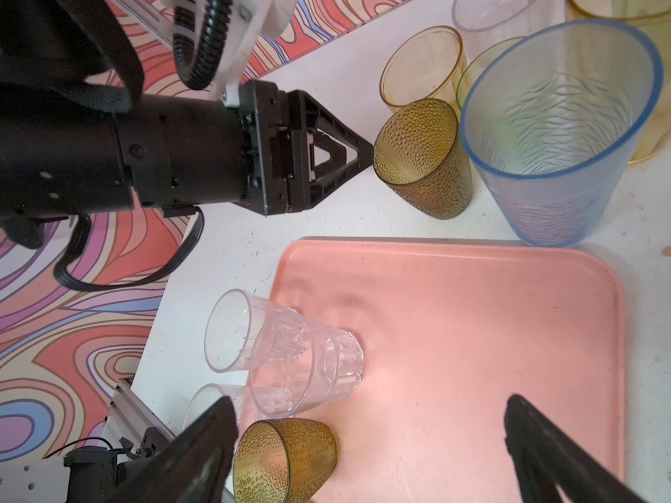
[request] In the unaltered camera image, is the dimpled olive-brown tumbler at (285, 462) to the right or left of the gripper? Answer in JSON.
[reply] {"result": "left"}
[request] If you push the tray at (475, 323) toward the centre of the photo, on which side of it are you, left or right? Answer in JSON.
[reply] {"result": "right"}
